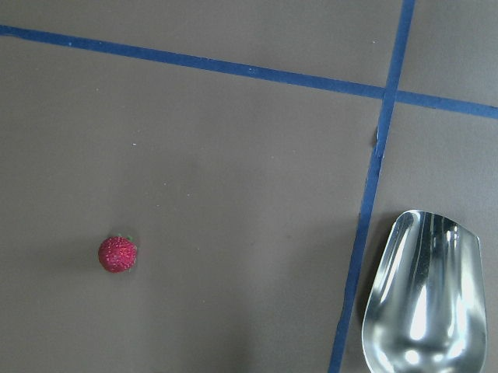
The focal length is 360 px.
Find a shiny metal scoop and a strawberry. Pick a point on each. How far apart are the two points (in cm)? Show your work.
Shiny metal scoop: pixel (424, 322), depth ≈ 30.2 cm
Strawberry: pixel (117, 250), depth ≈ 30.5 cm
Offset across the image ≈ 26.6 cm
Depth offset = 30.5 - 30.2 = 0.3 cm
Total distance = sqrt(offset across the image^2 + depth offset^2) = sqrt(26.6^2 + 0.3^2) = 26.6 cm
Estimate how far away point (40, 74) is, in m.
0.326
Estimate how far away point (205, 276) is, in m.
0.326
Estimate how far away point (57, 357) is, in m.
0.337
